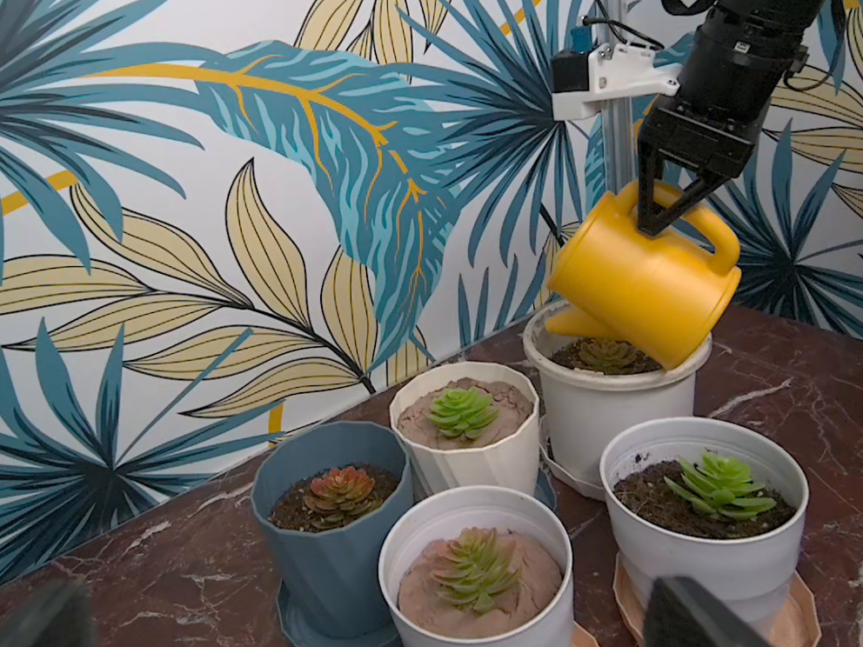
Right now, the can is 42.5 cm from the gripper tips.
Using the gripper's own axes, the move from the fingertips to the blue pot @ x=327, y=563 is 2.9 cm left, 29.5 cm down and 23.7 cm forward.
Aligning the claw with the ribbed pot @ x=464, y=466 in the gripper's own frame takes 8.1 cm right and 26.8 cm down.
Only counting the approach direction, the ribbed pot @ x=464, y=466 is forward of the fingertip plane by 30.3 cm.
